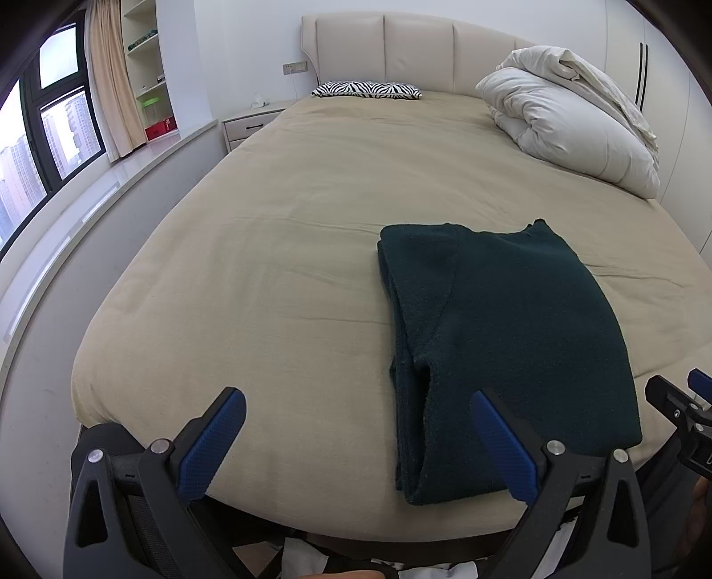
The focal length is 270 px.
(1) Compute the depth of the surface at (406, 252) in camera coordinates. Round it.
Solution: 26 cm
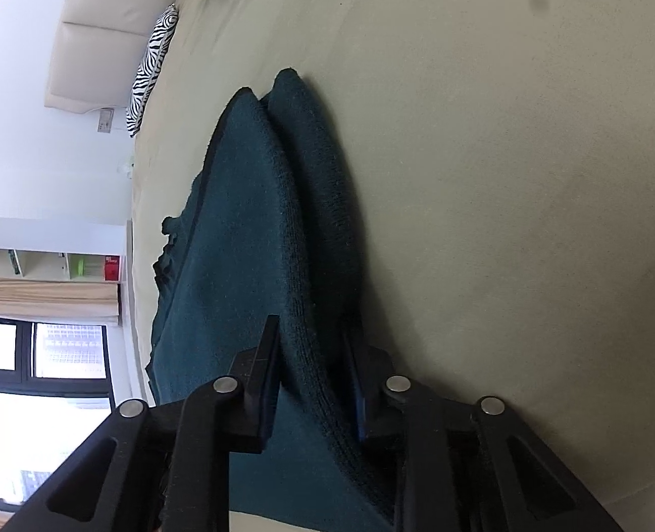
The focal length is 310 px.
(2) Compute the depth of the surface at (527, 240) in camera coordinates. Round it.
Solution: 7 cm
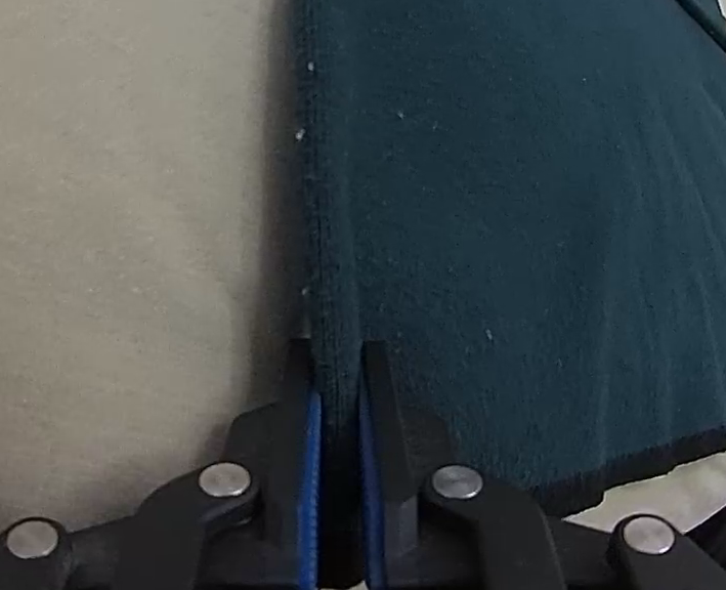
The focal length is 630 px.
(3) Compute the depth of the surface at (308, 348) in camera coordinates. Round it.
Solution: 12 cm
